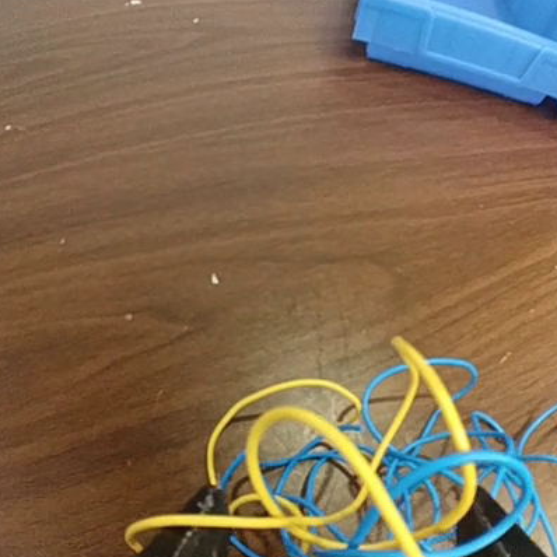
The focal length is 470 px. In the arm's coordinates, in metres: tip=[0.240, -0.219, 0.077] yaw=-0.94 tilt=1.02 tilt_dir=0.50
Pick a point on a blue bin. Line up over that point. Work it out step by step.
Blue bin: at (508, 7)
Going straight down, the gripper lands at: (301, 521)
Error right in the picture: about 0.166 m
Error up in the picture: about 0.398 m
Picture right, in the arm's axes = (cos(yaw), sin(yaw)) = (cos(-0.94), sin(-0.94)) = (0.590, -0.808)
Picture up, in the arm's axes = (-sin(yaw), cos(yaw)) = (0.808, 0.590)
Move = error right * picture right + error up * picture up = 0.166 * (0.590, -0.808) + 0.398 * (0.808, 0.590) = (0.420, 0.101) m
New position = tip + move = (0.240, -0.219) + (0.420, 0.101) = (0.660, -0.118) m
Length of the move = sqrt(0.420^2 + 0.101^2) = 0.432 m
Lined up to begin with (within 0.02 m)? 0.432 >= 0.02, so no
